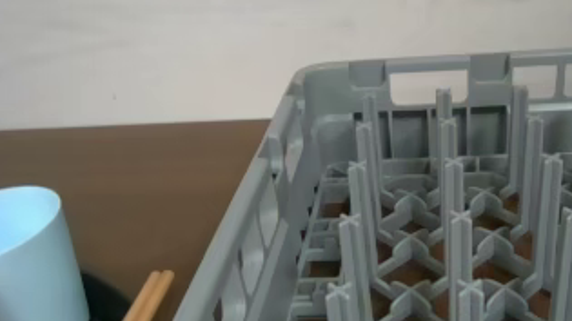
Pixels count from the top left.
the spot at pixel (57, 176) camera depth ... 61.5 centimetres.
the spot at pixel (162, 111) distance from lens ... 69.0 centimetres.
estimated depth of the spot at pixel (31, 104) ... 72.2 centimetres.
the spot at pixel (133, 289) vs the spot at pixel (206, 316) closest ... The spot at pixel (206, 316).
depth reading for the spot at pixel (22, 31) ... 68.0 centimetres.
